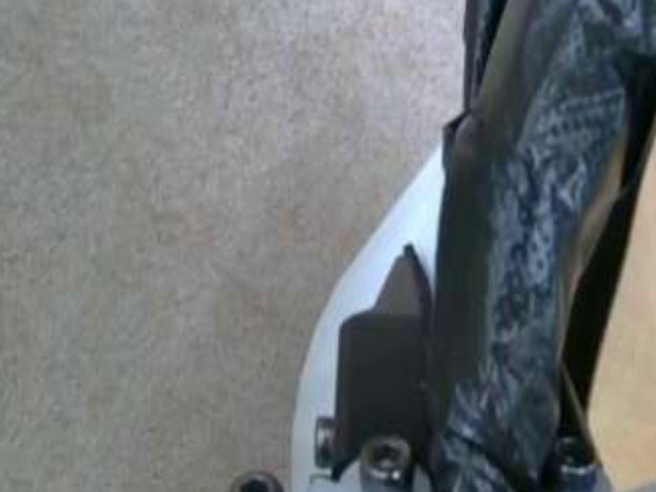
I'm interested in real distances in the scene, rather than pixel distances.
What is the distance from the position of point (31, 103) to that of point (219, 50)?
0.13 metres

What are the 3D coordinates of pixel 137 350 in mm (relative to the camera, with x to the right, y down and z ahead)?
(-118, 49, 418)

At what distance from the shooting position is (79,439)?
390 mm

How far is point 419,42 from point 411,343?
49.1 cm

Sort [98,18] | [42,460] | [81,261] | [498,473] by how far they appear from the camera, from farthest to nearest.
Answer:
[98,18] > [81,261] > [42,460] > [498,473]

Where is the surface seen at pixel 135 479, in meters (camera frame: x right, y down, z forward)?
(-0.113, 0.104, 0.394)

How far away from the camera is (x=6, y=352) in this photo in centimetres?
39.1

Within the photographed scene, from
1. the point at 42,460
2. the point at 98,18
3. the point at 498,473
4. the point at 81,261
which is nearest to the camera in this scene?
the point at 498,473

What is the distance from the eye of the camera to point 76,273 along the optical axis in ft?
1.37

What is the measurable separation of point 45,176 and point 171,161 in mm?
79

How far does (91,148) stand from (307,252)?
0.15 m

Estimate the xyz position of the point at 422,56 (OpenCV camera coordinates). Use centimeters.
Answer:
(8.4, -12.4, 58.1)

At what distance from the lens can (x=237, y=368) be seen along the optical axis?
0.44 m

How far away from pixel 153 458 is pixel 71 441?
0.154ft

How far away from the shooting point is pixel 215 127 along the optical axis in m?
0.48

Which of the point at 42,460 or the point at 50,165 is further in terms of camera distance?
the point at 50,165

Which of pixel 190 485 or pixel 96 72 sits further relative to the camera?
pixel 96 72

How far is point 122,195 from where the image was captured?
44.5cm

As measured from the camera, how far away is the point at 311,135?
0.51 metres

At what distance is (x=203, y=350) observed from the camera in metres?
0.43

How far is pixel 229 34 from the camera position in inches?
20.22

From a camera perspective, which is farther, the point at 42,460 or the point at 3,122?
the point at 3,122

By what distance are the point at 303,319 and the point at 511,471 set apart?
0.38 metres
